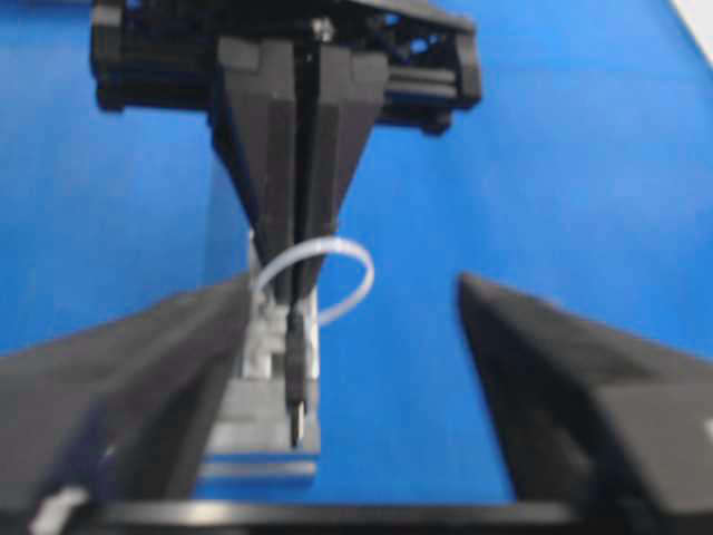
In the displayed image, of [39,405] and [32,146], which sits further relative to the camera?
[32,146]

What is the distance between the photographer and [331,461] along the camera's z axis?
267 mm

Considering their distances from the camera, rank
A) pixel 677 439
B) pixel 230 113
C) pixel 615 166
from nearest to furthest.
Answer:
1. pixel 677 439
2. pixel 230 113
3. pixel 615 166

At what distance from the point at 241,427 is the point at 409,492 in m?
0.068

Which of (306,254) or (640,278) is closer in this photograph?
(306,254)

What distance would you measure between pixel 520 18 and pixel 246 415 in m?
0.367

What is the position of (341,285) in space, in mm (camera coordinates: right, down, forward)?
(-1, 11, 322)

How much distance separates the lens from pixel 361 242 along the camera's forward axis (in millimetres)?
341

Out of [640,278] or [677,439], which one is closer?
[677,439]

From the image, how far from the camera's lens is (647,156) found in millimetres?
411

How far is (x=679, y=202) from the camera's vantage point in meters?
0.389

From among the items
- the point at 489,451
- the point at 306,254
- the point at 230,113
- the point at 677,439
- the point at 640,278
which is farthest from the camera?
the point at 640,278

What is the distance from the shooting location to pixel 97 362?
89 millimetres

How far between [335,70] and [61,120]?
210 millimetres

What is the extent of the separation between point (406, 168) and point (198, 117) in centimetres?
11.6

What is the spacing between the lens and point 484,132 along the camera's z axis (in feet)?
1.336

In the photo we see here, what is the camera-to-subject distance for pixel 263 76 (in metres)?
0.211

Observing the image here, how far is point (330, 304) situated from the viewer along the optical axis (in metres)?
0.315

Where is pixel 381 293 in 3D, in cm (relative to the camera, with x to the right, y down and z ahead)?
(1.7, 1.4, 32.2)

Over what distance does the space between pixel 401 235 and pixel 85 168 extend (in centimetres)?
16.0

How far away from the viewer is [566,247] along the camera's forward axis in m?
0.355

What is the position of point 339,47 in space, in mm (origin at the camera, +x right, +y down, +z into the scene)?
(-2, -69, 227)

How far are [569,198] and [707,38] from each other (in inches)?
8.87
